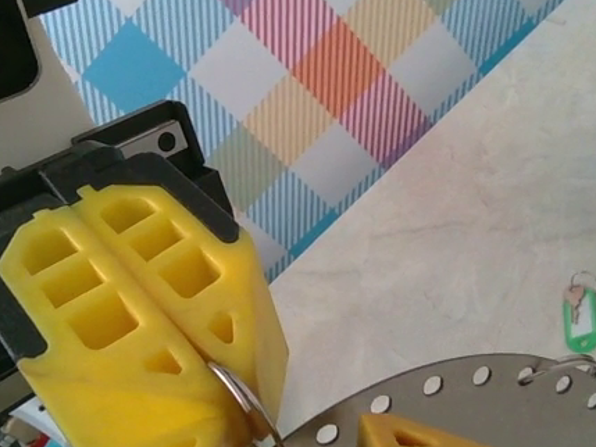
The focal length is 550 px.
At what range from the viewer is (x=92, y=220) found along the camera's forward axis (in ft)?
0.381

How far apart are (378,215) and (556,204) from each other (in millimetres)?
220

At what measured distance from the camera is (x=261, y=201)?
0.733 meters

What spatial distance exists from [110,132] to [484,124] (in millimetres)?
512

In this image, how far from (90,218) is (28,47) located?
44 millimetres

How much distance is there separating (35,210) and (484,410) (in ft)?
0.355

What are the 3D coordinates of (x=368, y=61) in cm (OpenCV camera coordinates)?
(8.8, -20.1, 68.8)

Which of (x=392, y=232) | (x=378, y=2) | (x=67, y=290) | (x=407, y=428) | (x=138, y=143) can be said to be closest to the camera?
(x=407, y=428)

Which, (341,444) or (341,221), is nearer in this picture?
(341,444)

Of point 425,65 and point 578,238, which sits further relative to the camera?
point 425,65

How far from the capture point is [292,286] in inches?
26.26

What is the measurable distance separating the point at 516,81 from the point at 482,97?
0.132 ft

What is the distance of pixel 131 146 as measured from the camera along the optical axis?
0.525ft

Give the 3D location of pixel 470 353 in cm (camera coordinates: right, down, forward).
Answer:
(12.7, 9.6, 40.4)

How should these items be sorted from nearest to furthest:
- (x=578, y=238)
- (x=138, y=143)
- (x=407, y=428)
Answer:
(x=407, y=428) < (x=138, y=143) < (x=578, y=238)

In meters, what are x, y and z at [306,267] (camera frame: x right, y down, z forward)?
(0.010, 0.054, 0.671)

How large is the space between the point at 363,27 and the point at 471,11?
140 mm

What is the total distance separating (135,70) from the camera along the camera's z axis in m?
0.639

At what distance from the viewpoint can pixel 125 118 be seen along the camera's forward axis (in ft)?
0.525

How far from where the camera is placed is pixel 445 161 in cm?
60.0

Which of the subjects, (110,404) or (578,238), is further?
(578,238)

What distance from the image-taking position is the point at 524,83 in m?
0.586

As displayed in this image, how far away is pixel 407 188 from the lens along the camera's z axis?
62.1cm
